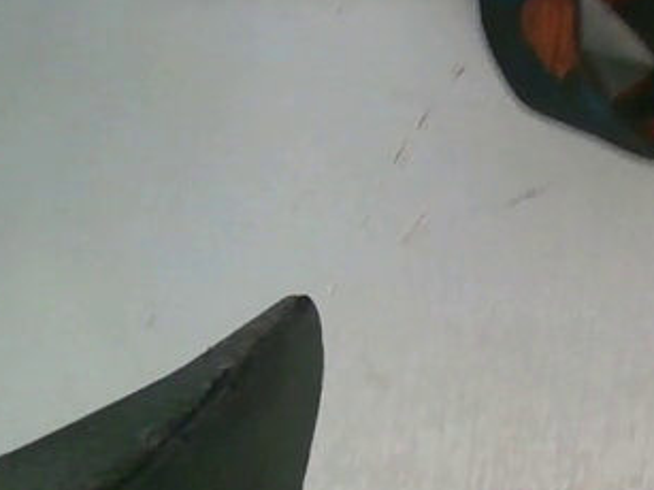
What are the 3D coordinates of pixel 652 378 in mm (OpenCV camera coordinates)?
(93, 39, 252)

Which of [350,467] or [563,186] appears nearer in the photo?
[563,186]

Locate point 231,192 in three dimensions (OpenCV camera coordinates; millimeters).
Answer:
(-23, -14, 250)

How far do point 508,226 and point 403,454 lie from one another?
72mm

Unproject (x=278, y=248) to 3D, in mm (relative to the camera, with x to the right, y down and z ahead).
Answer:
(-12, 1, 252)

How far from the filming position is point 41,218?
256 millimetres

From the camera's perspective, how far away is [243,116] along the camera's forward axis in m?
0.24

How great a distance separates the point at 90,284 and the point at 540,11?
0.454 feet

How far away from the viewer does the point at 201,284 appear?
257mm

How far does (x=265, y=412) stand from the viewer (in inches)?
4.88

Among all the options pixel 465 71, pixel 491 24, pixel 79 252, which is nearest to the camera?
pixel 491 24

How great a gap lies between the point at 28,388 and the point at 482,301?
124 mm

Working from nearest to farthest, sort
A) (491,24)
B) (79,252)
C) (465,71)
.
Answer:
(491,24) < (465,71) < (79,252)

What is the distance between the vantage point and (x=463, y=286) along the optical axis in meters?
0.25

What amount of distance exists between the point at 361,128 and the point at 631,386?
0.347ft

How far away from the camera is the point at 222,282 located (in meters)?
0.26

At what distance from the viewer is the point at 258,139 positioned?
0.25 m

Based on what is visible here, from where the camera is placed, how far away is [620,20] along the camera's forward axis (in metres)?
0.22

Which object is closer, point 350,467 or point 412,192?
point 412,192

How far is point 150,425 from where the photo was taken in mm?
100

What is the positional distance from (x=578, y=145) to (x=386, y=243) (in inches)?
2.28

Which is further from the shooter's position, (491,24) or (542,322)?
(542,322)
